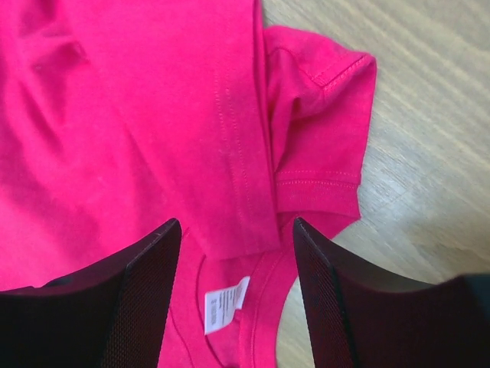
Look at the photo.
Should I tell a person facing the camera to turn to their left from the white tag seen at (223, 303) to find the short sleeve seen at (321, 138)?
yes
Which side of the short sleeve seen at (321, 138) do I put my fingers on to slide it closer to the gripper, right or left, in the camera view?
right
